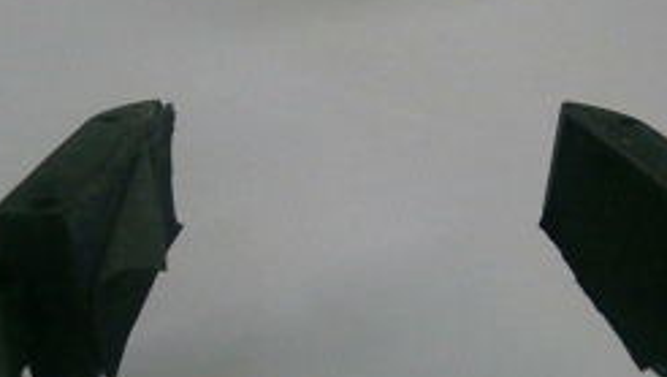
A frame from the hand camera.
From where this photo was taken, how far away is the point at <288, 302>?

166 mm.

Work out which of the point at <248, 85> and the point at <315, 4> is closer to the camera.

The point at <248, 85>.

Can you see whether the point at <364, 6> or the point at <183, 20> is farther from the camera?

The point at <364, 6>.

